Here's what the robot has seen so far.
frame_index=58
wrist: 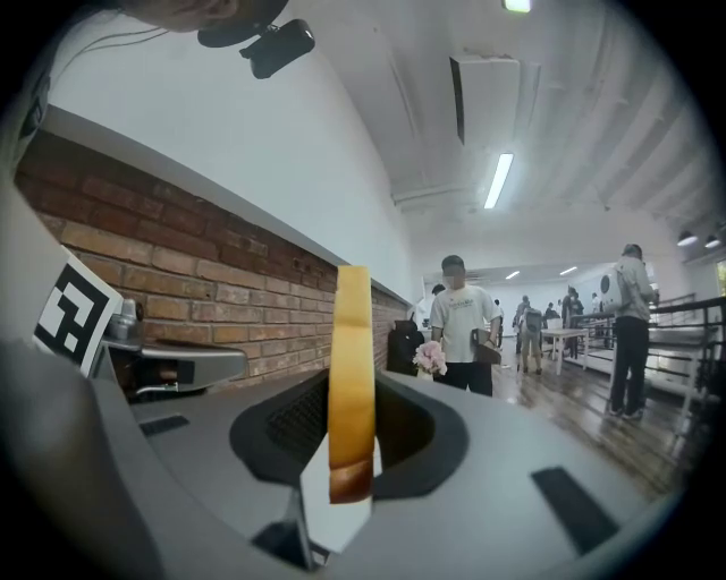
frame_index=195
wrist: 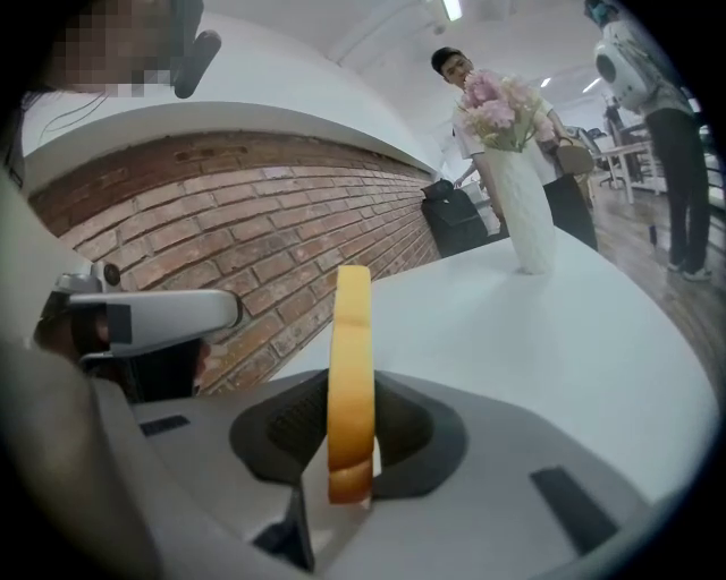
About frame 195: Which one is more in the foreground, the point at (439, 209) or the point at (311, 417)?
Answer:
The point at (311, 417).
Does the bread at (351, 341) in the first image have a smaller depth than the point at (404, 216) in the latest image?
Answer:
Yes.
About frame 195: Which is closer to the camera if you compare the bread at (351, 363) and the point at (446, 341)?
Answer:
The bread at (351, 363).
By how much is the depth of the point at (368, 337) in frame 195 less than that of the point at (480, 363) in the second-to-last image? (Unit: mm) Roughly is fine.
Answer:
957 mm.
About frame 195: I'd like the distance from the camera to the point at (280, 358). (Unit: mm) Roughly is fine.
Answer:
368 mm.
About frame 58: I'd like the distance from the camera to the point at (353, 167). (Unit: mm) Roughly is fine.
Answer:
988 mm.
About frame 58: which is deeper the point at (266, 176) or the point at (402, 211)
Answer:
The point at (402, 211).
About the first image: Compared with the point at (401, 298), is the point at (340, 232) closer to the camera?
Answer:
Yes.
